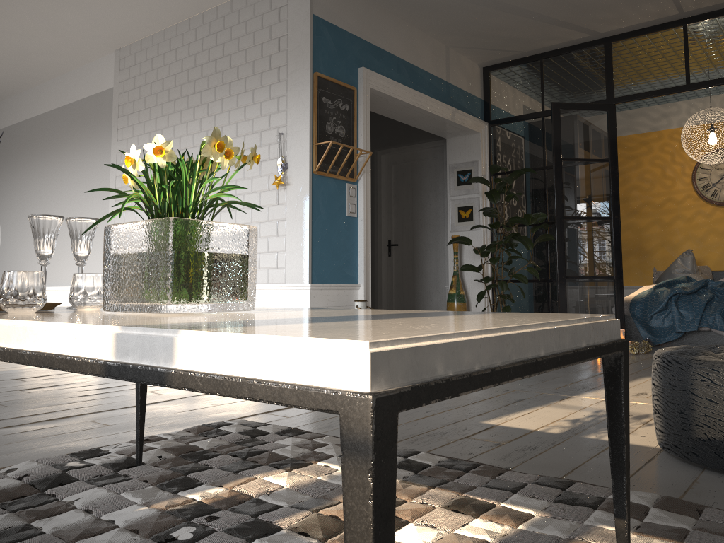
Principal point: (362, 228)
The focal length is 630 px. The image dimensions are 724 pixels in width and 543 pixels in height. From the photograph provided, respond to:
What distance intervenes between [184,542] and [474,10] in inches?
201

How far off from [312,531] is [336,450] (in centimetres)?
67

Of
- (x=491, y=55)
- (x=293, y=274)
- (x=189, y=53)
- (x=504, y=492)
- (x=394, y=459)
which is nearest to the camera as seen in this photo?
(x=394, y=459)

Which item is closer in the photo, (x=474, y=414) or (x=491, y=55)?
(x=474, y=414)

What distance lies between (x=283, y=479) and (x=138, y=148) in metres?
4.87

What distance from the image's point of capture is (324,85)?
4.76 metres

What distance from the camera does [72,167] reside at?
268 inches

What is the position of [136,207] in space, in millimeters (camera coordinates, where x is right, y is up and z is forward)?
(-466, 44, 1291)

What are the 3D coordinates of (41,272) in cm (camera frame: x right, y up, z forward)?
(-64, -9, 125)

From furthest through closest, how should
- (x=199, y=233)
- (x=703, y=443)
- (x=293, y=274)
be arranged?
(x=293, y=274) > (x=703, y=443) > (x=199, y=233)

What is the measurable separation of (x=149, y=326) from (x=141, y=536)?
0.84 metres

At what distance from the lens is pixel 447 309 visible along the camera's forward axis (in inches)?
255

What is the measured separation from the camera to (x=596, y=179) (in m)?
5.91

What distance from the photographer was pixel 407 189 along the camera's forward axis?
770 centimetres

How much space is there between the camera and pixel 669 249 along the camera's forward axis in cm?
806

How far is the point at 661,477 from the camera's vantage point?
184 cm

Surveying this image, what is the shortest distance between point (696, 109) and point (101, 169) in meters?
7.18

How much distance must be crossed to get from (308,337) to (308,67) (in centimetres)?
429

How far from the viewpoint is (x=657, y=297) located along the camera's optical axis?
6.13m

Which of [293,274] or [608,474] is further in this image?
[293,274]

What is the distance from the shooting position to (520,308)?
6.45 metres

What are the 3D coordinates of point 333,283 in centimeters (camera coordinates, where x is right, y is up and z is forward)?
(-22, -41, 471)
